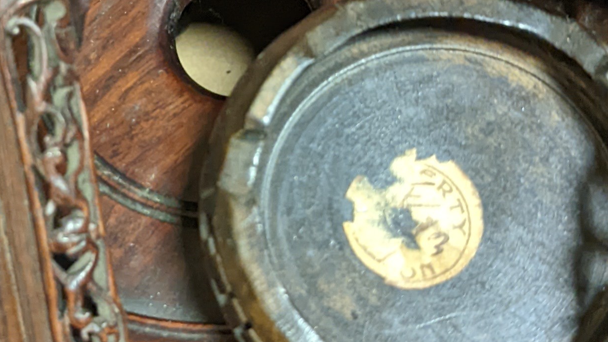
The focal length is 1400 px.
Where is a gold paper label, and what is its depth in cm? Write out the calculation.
Pixel: (415, 221)
Opposite edges: (359, 259), (472, 184)
Span in pixels = √((472 − 359)² + (259 − 184)²) = 136 px
True span ≈ 2.5 cm
Distance from the camera = focal length × true span ÷ span in pixels = 1400 × 2.5 ÷ 136 = 25.7 cm
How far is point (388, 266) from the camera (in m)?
0.257
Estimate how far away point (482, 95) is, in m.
0.265
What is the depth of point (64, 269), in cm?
21.4
